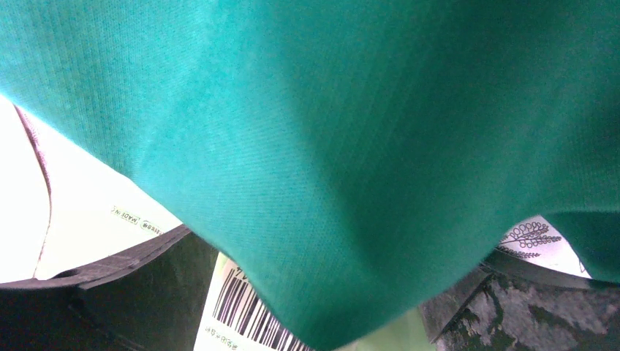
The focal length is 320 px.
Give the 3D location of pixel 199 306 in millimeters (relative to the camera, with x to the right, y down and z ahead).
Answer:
(-44, 49, 121)

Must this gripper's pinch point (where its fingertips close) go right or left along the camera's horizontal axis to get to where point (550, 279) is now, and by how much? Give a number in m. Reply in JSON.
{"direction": "right", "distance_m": 0.052}

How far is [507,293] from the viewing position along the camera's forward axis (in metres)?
0.069

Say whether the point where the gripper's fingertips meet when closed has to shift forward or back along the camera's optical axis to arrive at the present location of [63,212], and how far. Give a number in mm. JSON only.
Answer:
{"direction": "forward", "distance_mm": 236}

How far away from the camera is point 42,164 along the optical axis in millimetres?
403

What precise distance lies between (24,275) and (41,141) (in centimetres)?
20.1

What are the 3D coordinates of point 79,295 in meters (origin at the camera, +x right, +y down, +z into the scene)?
(-0.045, 0.022, 0.060)

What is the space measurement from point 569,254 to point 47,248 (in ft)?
1.827

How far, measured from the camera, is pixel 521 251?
130 millimetres

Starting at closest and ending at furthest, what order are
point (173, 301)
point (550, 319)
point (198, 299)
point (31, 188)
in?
point (550, 319)
point (173, 301)
point (198, 299)
point (31, 188)

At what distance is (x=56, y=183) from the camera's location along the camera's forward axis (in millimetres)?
388

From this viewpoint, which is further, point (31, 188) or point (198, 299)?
point (31, 188)

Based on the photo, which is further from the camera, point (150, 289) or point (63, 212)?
point (63, 212)

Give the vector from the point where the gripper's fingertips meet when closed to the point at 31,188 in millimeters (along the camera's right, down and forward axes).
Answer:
(-347, -7, 236)

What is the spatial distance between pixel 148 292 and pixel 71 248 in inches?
15.57

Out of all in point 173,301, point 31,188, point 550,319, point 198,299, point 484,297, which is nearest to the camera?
point 550,319

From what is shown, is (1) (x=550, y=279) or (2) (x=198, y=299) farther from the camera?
(2) (x=198, y=299)

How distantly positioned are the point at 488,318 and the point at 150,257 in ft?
0.297

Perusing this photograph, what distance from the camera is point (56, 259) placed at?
41.7 centimetres

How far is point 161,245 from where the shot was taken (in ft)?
0.324

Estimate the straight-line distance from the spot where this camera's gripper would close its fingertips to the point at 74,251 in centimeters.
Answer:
38.0

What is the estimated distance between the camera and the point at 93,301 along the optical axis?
0.064 meters

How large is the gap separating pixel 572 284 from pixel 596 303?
0.050 ft

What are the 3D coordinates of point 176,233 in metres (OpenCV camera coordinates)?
(-0.048, 0.019, 0.111)

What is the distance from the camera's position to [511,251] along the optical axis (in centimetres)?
13.2

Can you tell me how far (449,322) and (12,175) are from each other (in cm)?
57.3

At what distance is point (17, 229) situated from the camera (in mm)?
370
